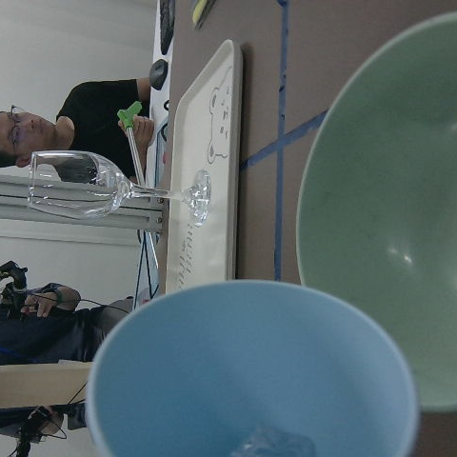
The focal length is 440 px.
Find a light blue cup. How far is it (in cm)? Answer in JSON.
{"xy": [213, 362], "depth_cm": 17.5}
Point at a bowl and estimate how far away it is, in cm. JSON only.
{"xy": [406, 209], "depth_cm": 20.5}
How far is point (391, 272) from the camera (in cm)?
20.7
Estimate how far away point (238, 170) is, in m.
0.402
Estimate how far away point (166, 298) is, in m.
0.162
